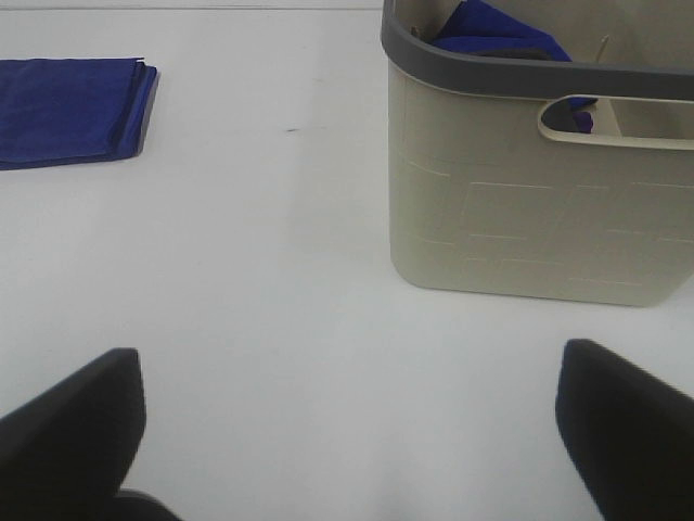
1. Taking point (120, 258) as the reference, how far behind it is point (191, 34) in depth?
213 mm.
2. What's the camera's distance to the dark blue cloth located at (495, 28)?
544 mm.
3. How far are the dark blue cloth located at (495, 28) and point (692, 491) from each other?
534 mm.
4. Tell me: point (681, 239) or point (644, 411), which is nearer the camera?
Point (644, 411).
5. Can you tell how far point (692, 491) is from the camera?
81 mm.
